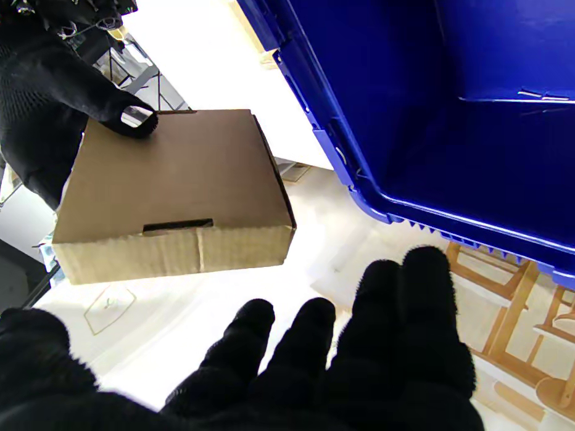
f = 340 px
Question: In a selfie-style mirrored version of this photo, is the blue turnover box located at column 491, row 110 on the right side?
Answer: no

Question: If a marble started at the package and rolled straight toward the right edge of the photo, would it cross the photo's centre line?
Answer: yes

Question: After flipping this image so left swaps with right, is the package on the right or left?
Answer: right

